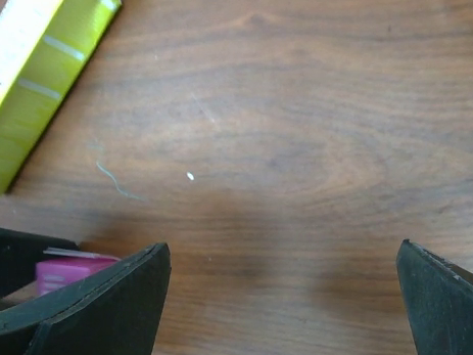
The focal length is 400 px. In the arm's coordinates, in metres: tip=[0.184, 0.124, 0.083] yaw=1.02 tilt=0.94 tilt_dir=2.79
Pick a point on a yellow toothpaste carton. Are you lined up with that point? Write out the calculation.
Yellow toothpaste carton: pixel (58, 11)
Going straight down, the gripper lands at: (320, 240)
Error right in the picture ≈ -0.143 m
Error up in the picture ≈ 0.129 m
Picture right, in the arm's axes = (cos(yaw), sin(yaw)) = (cos(1.02), sin(1.02)) = (0.523, 0.852)
Picture up, in the arm's axes = (-sin(yaw), cos(yaw)) = (-0.852, 0.523)
Move = error right · picture right + error up · picture up = -0.143 · (0.523, 0.852) + 0.129 · (-0.852, 0.523) = (-0.185, -0.054) m
New position = tip + move = (0.184, 0.124) + (-0.185, -0.054) = (-0.001, 0.070) m
Distance to move = √((-0.185)² + (-0.054)²) = 0.193 m
Lined up (within 0.02 m)? 0.193 ≥ 0.02, so no
